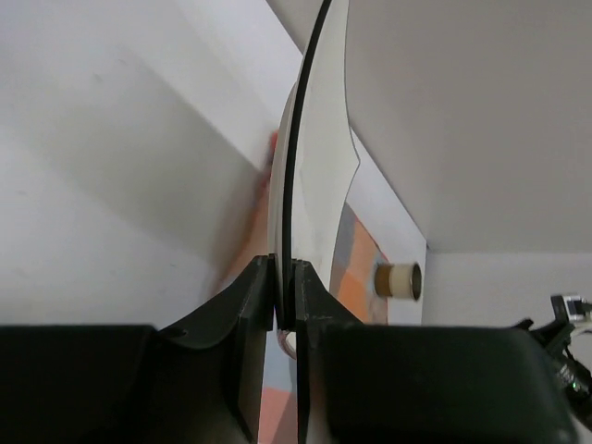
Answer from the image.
Operator: Report the depth value at point (571, 326).
Options: 30 cm | 47 cm
Robot: 47 cm
Operator: What's nearer the camera in this picture, point (53, 388) or point (486, 94)?
Options: point (486, 94) | point (53, 388)
Robot: point (53, 388)
Operator: I'd like the distance from the camera to point (250, 112).
Options: 33 cm | 46 cm | 66 cm | 23 cm
Robot: 46 cm
Operator: Distance of point (130, 282) from the lens?
Options: 16 cm | 31 cm
Robot: 31 cm
Operator: nearer the camera? point (19, 222) or point (129, 318)
Options: point (129, 318) | point (19, 222)
Robot: point (19, 222)
Operator: If I drew a straight line from point (19, 222) to point (129, 318), how long would it be?
Options: 21 cm | 38 cm | 11 cm
Robot: 11 cm
Operator: Roughly how far is point (130, 282) from point (250, 112) in the actual scene?
Options: 14 cm | 4 cm | 8 cm | 26 cm
Robot: 26 cm
